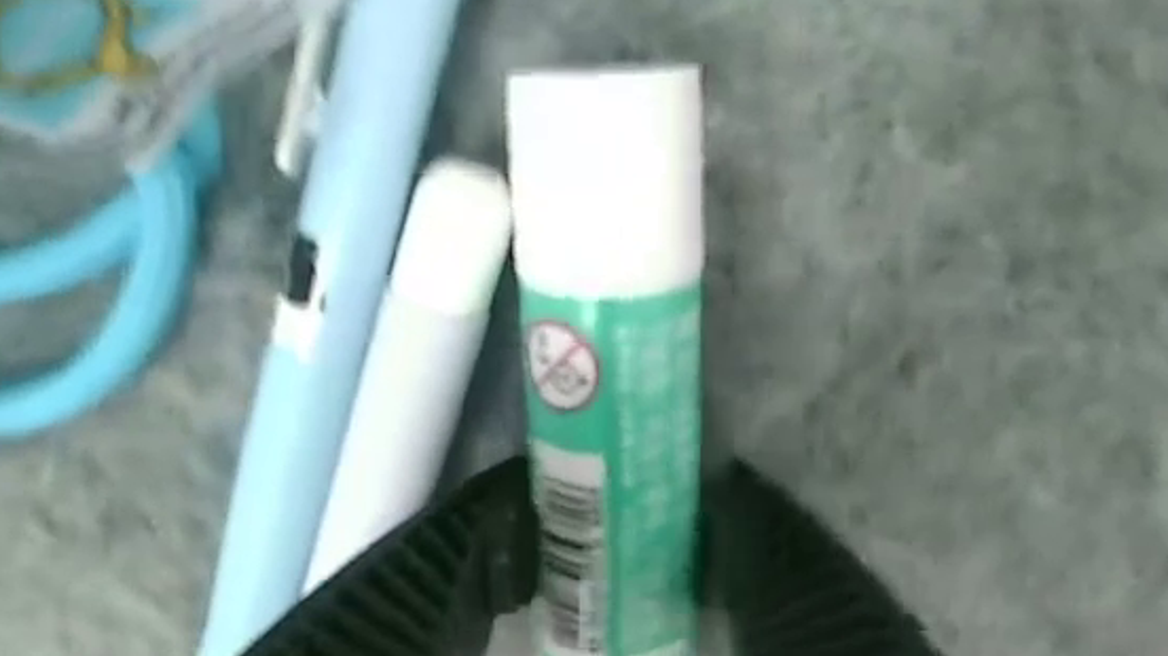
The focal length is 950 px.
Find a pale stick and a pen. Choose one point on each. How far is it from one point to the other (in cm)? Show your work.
Pale stick: at (420, 367), depth: about 10.7 cm
Pen: at (356, 153), depth: about 10.1 cm
Gap in the image plane: about 2.3 cm
Depth gap = 10.7 - 10.1 = 0.6 cm
Total distance = sqrt(gap in the image plane^2 + depth gap^2) = sqrt(2.3^2 + 0.6^2) = 2.4 cm
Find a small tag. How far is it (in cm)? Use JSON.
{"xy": [115, 7], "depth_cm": 7.5}
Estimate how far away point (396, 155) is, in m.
0.102
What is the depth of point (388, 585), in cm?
9.9
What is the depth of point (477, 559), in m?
0.105
